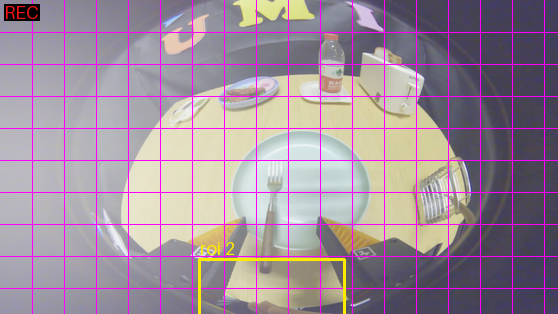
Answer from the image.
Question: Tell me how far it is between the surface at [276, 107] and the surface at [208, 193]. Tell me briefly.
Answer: roughly 29.5 cm

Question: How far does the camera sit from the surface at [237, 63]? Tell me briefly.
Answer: Depth: 50.0 cm.

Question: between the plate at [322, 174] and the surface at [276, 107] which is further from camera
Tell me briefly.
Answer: Probably the surface at [276, 107].

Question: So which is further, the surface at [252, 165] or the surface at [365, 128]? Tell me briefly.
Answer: I think the surface at [365, 128].

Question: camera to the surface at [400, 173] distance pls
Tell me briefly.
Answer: 19.3 cm.

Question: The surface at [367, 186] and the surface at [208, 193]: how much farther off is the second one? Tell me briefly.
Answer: 5.1 cm farther.

